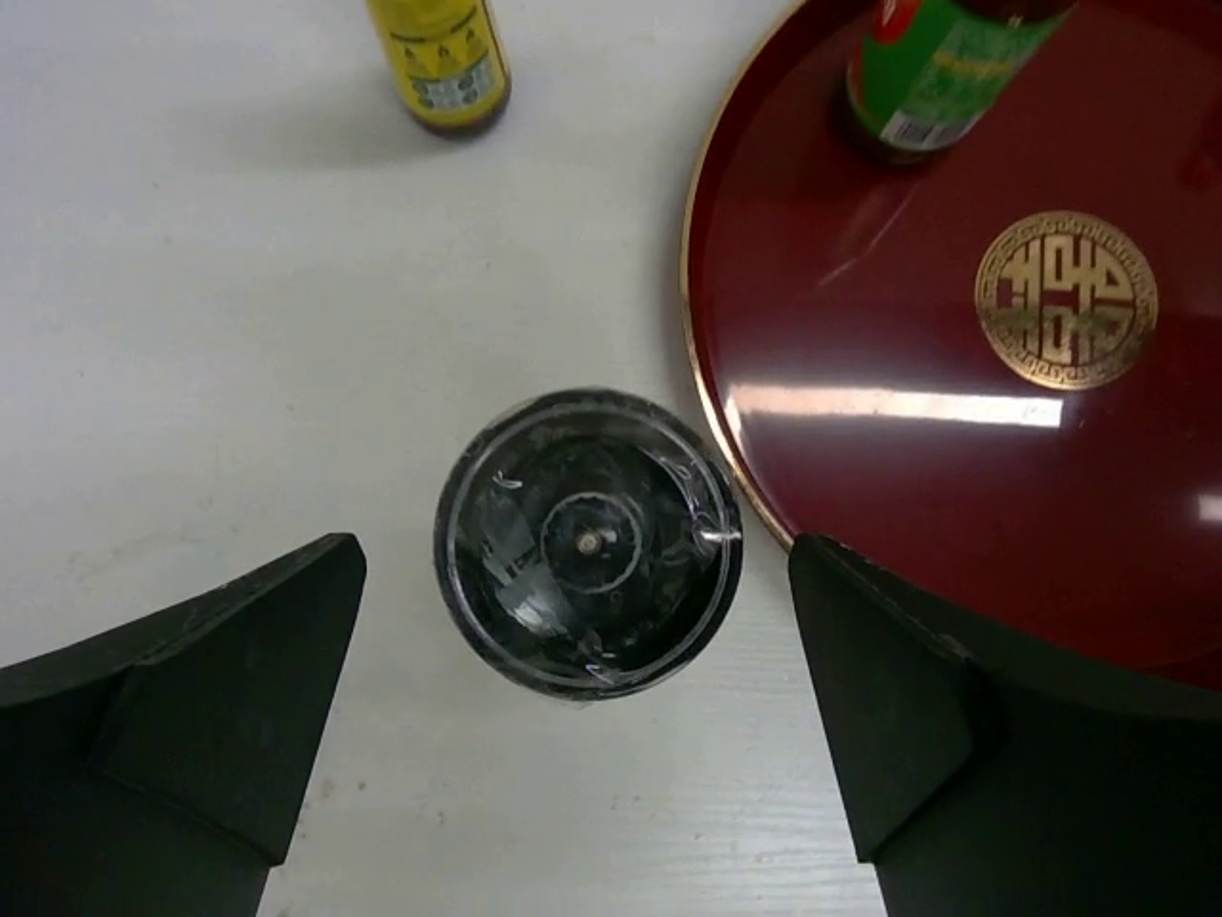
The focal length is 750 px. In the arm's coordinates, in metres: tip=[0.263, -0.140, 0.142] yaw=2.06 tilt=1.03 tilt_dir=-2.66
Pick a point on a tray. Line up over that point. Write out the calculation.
Tray: at (955, 383)
Spot straight below the gripper: (573, 552)
Offset right in the picture ≈ 0.143 m
Offset up in the picture ≈ 0.068 m
Picture right, in the arm's axes = (cos(yaw), sin(yaw)) = (cos(2.06), sin(2.06)) = (-0.470, 0.883)
Picture up, in the arm's axes = (-sin(yaw), cos(yaw)) = (-0.883, -0.470)
Move = offset right × picture right + offset up × picture up = 0.143 × (-0.470, 0.883) + 0.068 × (-0.883, -0.470) = (-0.127, 0.094) m
New position = tip + move = (0.263, -0.140) + (-0.127, 0.094) = (0.136, -0.046) m
Length of the move = √((-0.127)² + 0.094²) = 0.158 m
Lined up before moving (within 0.02 m)? 0.158 ≥ 0.02, so no
